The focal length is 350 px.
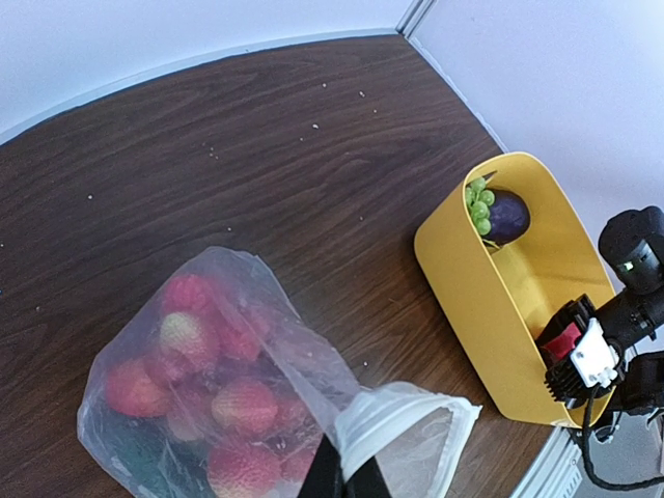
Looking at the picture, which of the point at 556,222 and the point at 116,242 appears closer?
the point at 116,242

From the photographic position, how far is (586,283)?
0.40 metres

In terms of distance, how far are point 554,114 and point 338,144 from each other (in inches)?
15.90

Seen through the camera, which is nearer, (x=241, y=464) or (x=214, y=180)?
(x=241, y=464)

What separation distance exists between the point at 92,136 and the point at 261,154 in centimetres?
20.2

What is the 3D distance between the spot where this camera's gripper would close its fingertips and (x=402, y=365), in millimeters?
275

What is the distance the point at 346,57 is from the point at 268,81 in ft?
0.52

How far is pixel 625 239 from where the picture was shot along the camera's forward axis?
0.23 meters

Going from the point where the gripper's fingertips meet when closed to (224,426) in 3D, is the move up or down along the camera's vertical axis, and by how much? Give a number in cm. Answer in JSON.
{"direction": "down", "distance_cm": 6.7}

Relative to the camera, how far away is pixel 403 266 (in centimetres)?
39.7

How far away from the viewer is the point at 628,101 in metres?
0.39

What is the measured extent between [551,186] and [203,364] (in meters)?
0.45

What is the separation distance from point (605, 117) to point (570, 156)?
0.330 ft

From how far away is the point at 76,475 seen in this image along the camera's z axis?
20.3 centimetres

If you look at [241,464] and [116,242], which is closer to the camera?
[241,464]

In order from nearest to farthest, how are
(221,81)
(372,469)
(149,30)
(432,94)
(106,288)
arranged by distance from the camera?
(372,469) < (106,288) < (149,30) < (221,81) < (432,94)

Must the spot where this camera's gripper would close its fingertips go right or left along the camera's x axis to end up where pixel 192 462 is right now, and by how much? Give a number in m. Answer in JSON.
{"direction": "left", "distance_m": 0.112}

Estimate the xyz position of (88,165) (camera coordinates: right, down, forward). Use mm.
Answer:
(-269, -101, 297)

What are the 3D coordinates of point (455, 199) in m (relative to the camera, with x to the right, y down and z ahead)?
(0.109, -0.057, 0.316)

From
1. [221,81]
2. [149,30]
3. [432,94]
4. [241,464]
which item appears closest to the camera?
[241,464]

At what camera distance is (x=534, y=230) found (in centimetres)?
44.0

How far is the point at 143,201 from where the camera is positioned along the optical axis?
1.018ft

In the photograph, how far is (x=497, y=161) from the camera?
0.36 m

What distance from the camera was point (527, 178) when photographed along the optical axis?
409 mm

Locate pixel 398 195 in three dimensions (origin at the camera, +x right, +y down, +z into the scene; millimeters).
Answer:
(74, -81, 432)

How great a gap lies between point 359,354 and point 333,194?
0.591 feet

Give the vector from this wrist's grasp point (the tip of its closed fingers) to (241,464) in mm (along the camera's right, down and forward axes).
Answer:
(-70, 89, 114)
